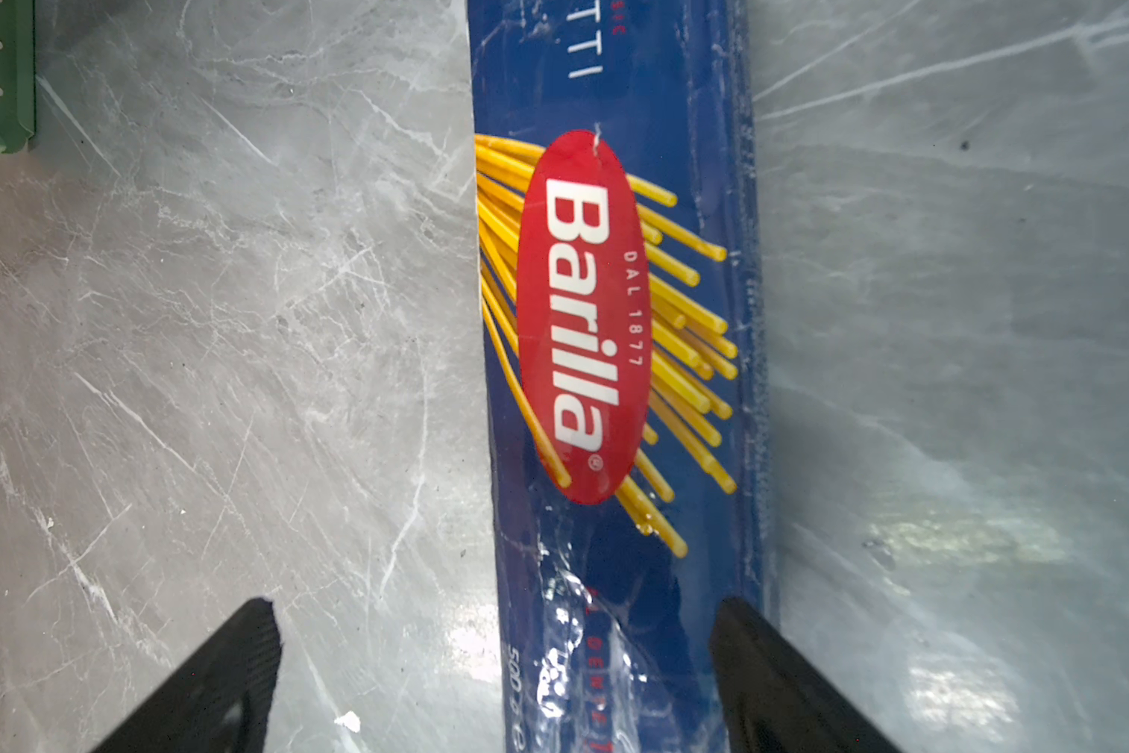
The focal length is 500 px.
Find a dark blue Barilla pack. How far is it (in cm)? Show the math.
Pixel: (609, 292)
Edge pixels: (486, 357), (763, 342)
Span in the image = √((763 - 486)² + (357 - 342)²) = 277 px
Physical span ≈ 6.7 cm
Depth = focal length · physical span / span in the image = 500 · 6.7 / 277 = 12.1 cm
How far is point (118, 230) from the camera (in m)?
0.287
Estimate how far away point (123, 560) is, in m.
0.276
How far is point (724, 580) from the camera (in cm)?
11.0
